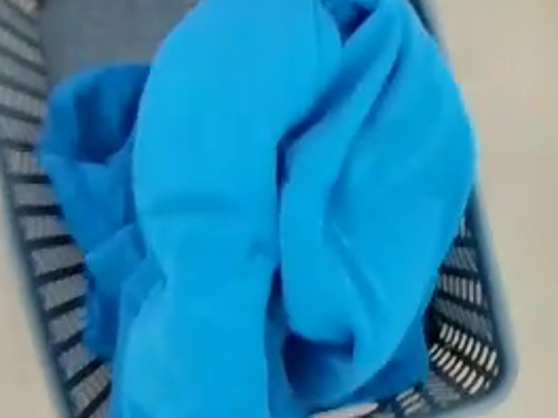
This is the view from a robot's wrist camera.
* **depth to the blue cloth located at (271,222):** 26.0 centimetres
* **the blue cloth located at (271,222)–pixel (102,150) distance:** 16.8 centimetres
* **pixel (102,150) camera distance:** 39.8 centimetres
* **3D dist pixel (163,169) to pixel (189,34):** 5.2 centimetres
* **pixel (406,47) range from camera:** 28.2 centimetres
